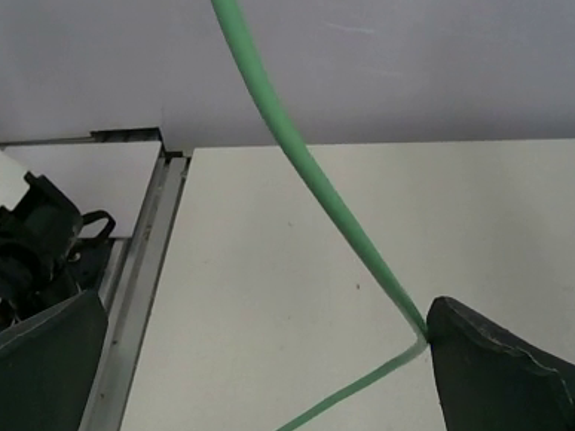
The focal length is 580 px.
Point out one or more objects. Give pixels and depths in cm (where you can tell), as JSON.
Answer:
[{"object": "cord", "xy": [303, 164]}, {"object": "metal rail", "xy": [118, 372], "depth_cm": 53.2}]

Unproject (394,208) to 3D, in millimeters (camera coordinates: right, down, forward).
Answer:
(123, -7, 671)

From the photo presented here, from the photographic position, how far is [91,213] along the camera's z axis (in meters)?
0.65

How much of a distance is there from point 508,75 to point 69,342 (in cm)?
72.0

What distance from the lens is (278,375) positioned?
513 mm

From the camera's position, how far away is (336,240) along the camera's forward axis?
63.8 centimetres

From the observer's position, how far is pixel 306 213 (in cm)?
67.6

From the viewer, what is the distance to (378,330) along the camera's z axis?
544 millimetres

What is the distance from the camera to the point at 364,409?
0.48 meters

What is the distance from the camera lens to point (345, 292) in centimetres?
58.2

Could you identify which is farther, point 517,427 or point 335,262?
point 335,262

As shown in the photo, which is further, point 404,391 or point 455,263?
point 455,263

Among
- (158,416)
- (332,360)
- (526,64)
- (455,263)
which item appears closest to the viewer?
(158,416)

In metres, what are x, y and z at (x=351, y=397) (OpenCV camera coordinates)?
(0.055, 0.157, 0.492)

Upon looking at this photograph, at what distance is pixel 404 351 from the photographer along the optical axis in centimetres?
52.0

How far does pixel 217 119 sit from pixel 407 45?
0.27 meters

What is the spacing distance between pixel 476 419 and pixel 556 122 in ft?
2.48

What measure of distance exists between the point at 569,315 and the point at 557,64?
342mm
